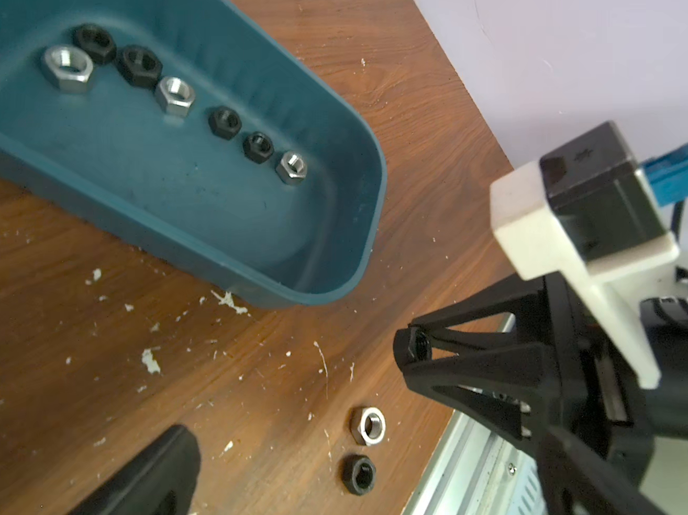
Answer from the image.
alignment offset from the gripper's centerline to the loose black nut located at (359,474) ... Left: 2 mm / down: 172 mm.
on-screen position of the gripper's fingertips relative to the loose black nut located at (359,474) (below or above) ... Above.
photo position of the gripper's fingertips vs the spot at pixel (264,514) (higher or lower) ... Higher.
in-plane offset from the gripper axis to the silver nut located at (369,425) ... Right: 6 mm / down: 159 mm.
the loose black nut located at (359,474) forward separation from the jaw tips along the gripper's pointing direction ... 92 mm.
